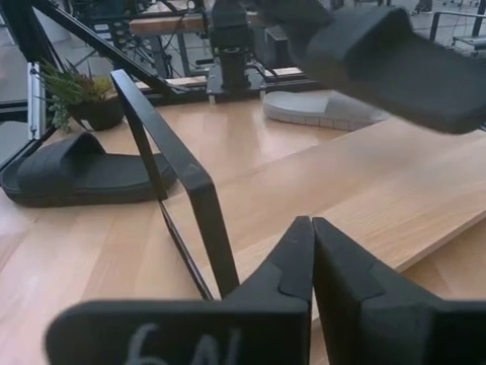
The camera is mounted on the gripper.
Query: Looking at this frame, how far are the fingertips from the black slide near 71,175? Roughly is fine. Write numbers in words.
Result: Forty centimetres
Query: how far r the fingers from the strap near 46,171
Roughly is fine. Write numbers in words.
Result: Forty-one centimetres
